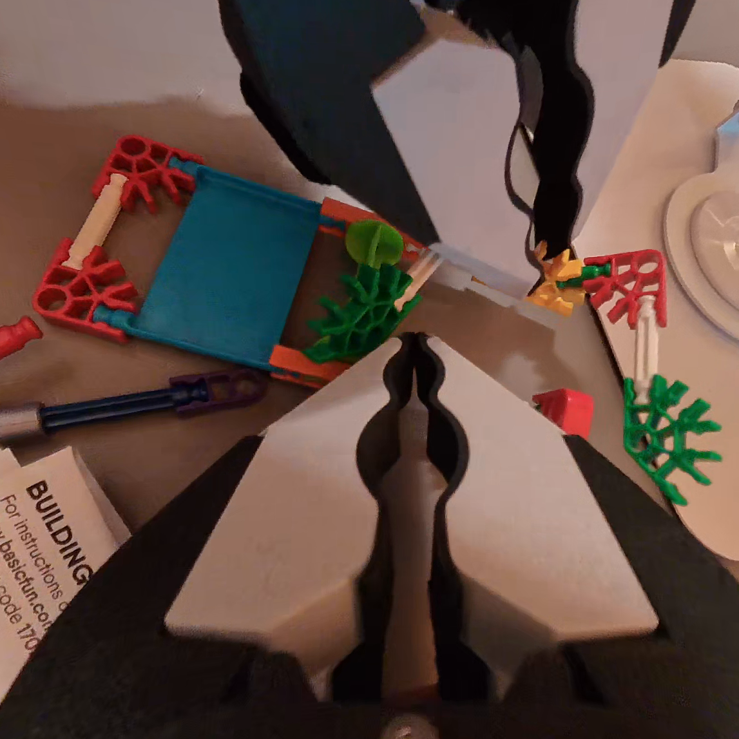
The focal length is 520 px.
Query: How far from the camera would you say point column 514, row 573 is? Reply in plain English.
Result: 6.8 centimetres or so.
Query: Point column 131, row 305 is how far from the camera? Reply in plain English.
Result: Maybe 14.9 centimetres.
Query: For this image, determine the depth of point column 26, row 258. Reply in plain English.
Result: Roughly 15.2 centimetres from the viewpoint.
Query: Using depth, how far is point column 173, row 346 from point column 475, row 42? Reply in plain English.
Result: They're about 10.9 centimetres apart.
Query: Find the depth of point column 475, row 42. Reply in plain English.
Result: Looks like 8.5 centimetres.
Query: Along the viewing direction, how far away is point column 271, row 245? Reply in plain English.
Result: About 16.5 centimetres from the camera.
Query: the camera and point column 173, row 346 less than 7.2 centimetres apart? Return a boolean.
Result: false
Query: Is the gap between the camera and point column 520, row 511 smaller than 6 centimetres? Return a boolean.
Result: false
